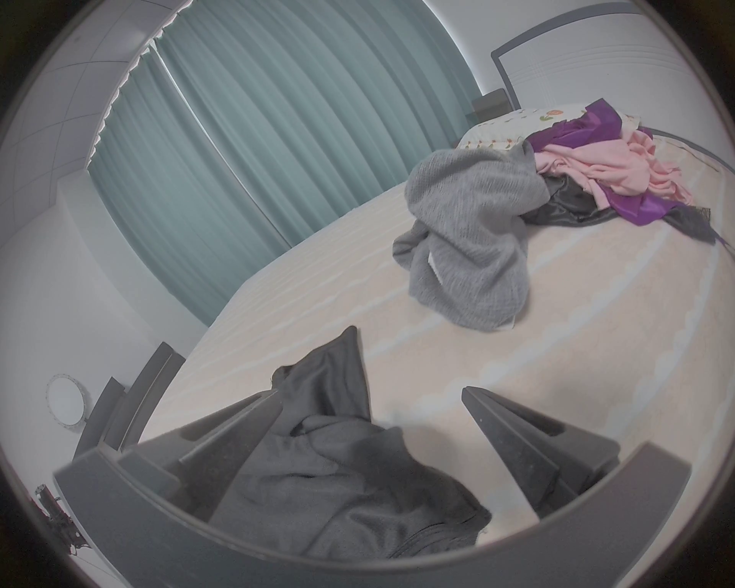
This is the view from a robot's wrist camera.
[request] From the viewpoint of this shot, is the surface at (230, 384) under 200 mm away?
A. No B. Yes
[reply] A.
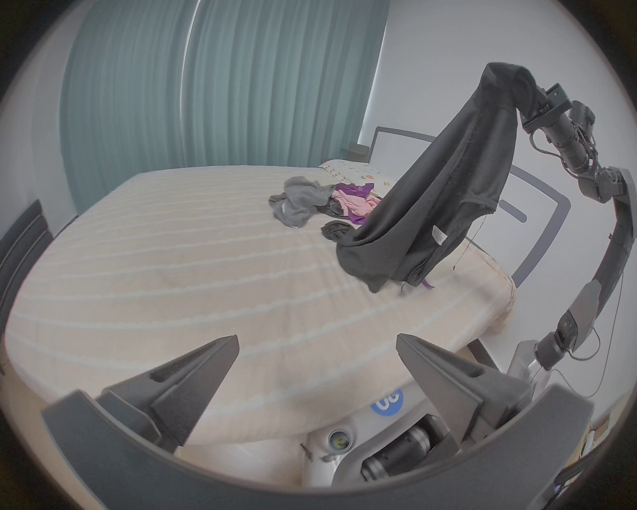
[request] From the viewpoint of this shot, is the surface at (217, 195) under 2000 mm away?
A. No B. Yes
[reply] B.
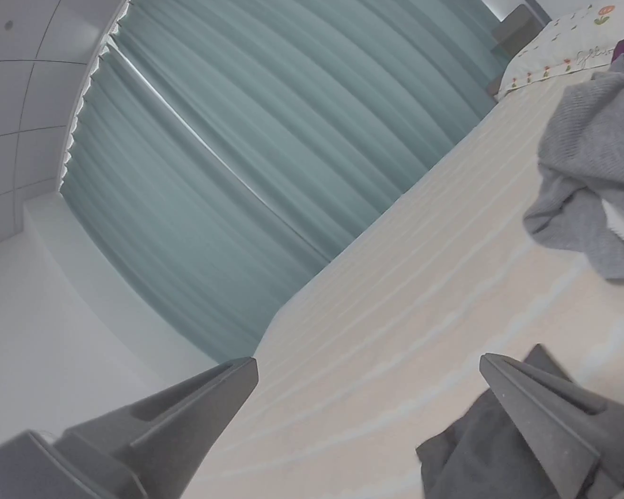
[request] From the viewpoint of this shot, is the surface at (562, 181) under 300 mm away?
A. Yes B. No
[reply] A.
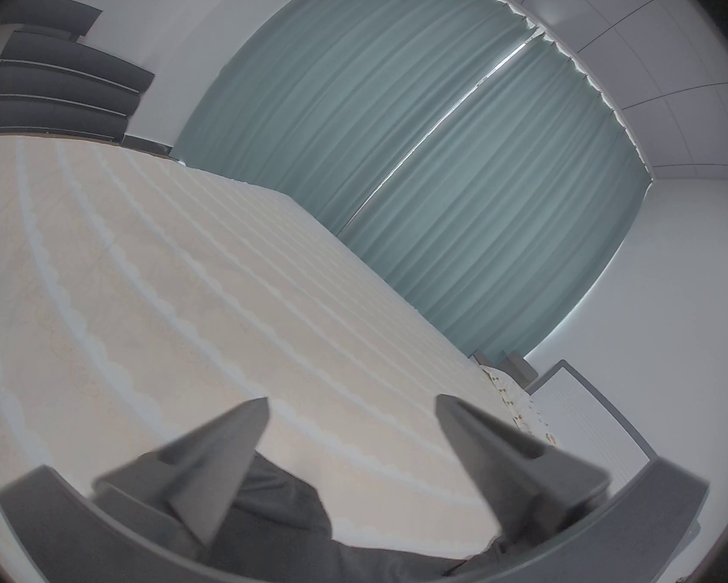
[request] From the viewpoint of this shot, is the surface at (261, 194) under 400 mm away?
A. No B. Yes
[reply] A.
